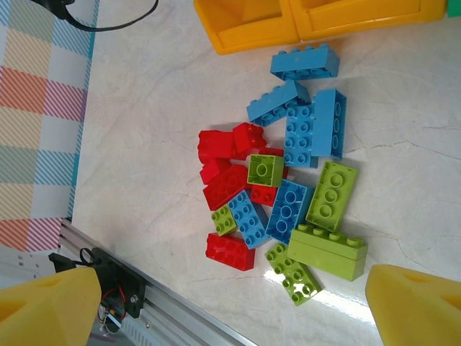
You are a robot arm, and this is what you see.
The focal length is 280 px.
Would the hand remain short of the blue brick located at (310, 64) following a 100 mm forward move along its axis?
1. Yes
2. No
1.

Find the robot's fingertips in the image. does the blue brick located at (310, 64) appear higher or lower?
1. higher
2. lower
1.

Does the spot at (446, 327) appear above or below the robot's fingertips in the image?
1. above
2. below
2.

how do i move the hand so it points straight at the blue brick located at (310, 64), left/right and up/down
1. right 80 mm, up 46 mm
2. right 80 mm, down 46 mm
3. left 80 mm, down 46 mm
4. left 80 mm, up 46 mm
1.

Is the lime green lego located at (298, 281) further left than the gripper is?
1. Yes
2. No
2.

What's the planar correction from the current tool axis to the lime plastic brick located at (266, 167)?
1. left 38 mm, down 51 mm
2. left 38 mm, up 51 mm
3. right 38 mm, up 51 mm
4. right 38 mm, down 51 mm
4.

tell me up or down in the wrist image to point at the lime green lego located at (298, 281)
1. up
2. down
2.

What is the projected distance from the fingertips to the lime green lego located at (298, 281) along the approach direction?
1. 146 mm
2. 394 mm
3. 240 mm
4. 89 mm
1.

